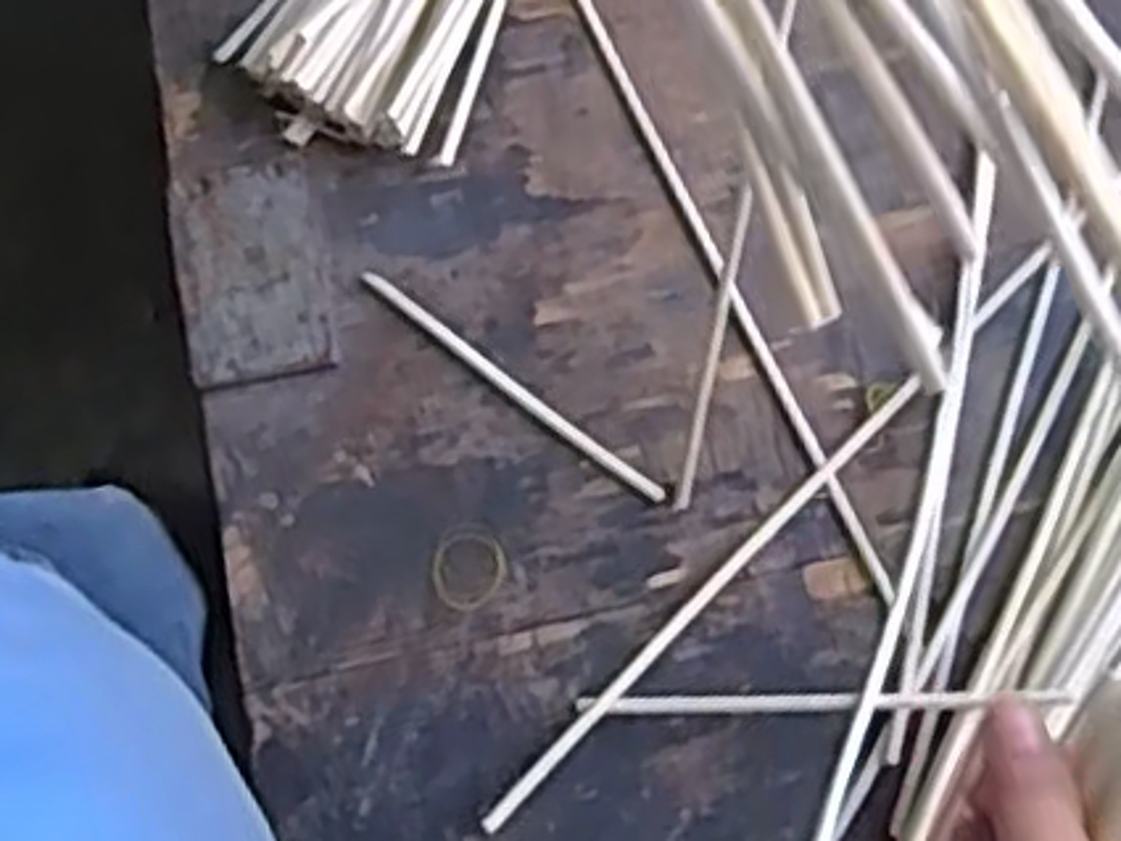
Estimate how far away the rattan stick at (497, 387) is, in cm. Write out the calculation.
Opposite edges: (361, 276), (666, 506)
True size ≈ 20.4 cm
Size in the image = √((666 − 361)² + (506 − 276)²) = 382 px
Focal length ≈ 1580 px
Distance = focal length × true size ÷ size in the image = 1580 × 20.4 ÷ 382 = 84.4 cm
